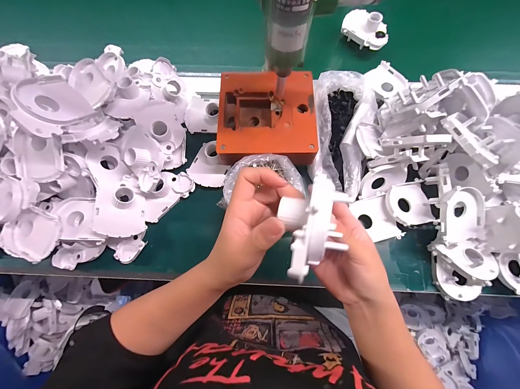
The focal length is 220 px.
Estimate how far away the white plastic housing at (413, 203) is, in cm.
34.8
